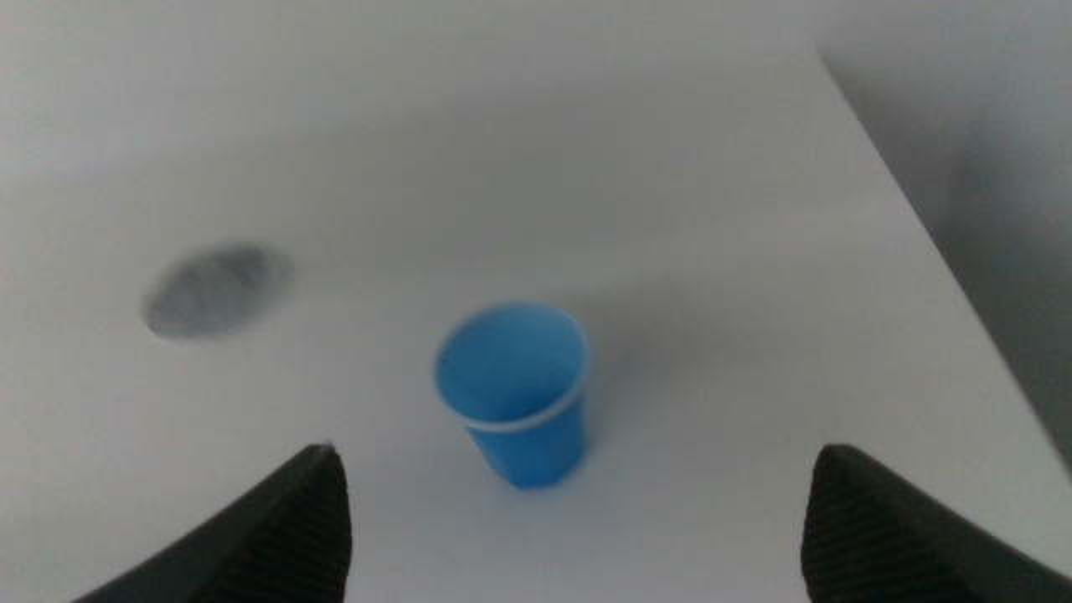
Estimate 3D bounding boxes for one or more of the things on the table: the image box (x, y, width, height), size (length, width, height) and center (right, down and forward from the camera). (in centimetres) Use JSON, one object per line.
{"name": "blue plastic cup", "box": [436, 303, 154, 186], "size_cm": [6.7, 6.3, 7.4], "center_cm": [-0.4, 5.1, 34.7]}

